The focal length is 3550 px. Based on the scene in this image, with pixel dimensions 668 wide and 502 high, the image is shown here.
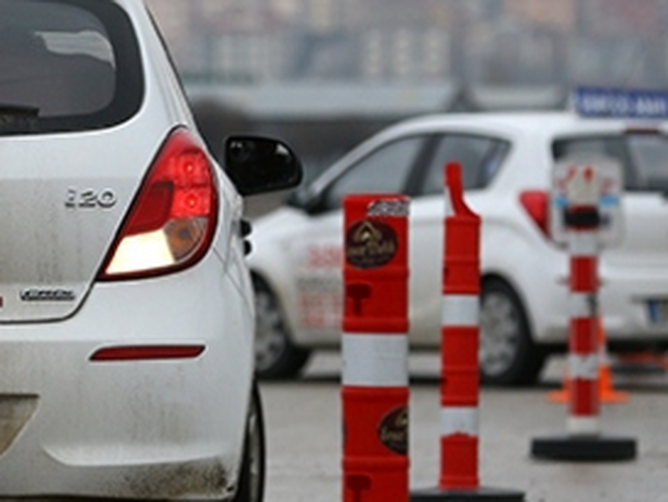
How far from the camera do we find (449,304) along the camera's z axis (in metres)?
10.9

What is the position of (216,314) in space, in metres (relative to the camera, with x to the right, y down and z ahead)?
(-0.25, 0.14, 7.69)

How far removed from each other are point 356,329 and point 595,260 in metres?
6.58

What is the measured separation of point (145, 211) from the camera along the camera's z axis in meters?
7.65

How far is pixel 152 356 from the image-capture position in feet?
24.8

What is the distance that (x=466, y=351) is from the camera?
1097 centimetres

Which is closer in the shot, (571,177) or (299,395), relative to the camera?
(571,177)

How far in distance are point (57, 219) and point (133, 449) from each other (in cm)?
52

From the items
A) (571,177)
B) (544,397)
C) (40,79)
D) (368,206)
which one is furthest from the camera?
(544,397)

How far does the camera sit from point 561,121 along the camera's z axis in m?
18.6

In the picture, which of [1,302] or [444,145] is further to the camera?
[444,145]

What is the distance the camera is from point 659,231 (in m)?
18.4

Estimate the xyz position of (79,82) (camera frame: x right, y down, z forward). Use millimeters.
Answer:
(-564, -375, 7872)

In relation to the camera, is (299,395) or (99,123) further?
(299,395)

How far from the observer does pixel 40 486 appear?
7.50m

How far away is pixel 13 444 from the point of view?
748 cm

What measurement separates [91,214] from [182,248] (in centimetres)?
22

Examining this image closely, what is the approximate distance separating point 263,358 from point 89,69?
1134 cm

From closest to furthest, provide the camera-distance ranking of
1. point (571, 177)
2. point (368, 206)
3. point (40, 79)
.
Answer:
point (368, 206) → point (40, 79) → point (571, 177)

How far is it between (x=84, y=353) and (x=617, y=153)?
11.4 m

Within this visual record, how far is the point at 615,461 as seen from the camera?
1315cm

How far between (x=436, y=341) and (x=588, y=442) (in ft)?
17.3

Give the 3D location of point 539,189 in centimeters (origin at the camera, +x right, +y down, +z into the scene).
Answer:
(105, -31, 1822)
